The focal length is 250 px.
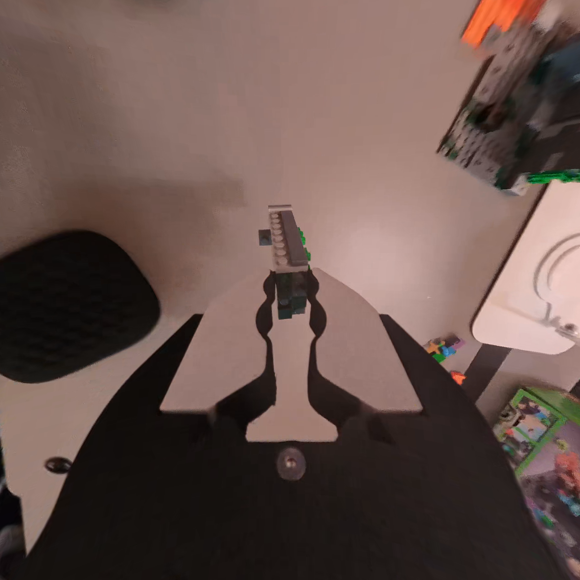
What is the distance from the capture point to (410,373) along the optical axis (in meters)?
0.07

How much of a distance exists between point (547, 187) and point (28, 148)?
0.49m

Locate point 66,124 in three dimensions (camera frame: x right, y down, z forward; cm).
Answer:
(-18.4, -13.6, 20.5)

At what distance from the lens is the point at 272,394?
0.08 metres

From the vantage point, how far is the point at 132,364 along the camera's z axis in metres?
0.29

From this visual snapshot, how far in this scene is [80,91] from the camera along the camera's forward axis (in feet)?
0.65

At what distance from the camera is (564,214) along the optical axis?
10.61 inches

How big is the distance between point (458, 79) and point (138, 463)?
33.1 centimetres

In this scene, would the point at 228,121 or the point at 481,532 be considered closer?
the point at 481,532

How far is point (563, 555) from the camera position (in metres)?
0.29

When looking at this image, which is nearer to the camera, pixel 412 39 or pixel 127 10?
pixel 127 10

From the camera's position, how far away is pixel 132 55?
0.19 m

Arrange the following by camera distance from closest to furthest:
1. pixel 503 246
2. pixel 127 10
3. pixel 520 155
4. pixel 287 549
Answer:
pixel 287 549
pixel 127 10
pixel 520 155
pixel 503 246

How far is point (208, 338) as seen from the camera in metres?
0.08

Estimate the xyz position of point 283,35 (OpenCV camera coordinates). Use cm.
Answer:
(-0.5, -20.2, 19.8)

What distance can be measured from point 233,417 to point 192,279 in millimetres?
218

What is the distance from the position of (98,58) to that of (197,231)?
0.14m

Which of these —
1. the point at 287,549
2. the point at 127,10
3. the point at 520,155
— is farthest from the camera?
the point at 520,155

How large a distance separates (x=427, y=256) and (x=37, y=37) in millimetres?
383

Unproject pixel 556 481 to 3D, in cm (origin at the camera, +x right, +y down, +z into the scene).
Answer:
(33.3, 24.0, 31.1)

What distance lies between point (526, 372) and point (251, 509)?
18.78 inches

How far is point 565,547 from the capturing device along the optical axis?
29.5cm

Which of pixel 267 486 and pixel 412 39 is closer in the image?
pixel 267 486
